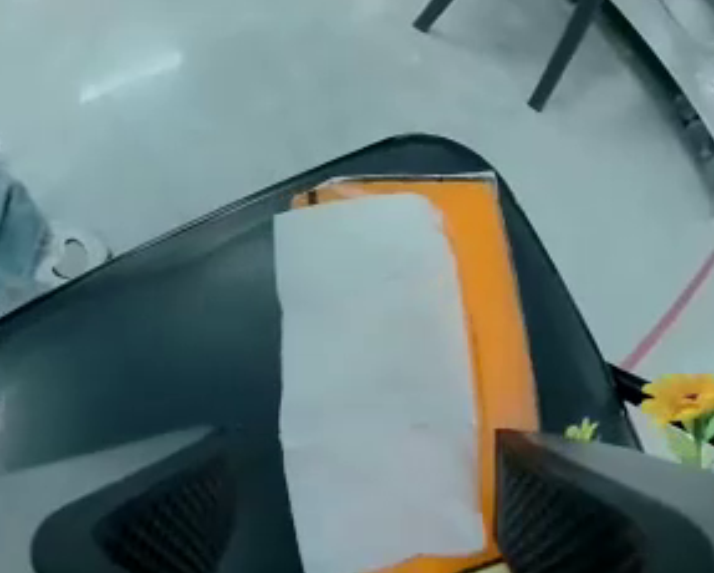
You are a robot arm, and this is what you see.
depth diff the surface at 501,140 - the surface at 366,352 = 631mm
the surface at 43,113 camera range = 563mm
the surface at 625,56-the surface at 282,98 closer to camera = The surface at 282,98
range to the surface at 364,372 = 116mm
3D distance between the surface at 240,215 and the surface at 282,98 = 578mm
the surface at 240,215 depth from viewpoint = 196mm
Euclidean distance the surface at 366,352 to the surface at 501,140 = 780mm
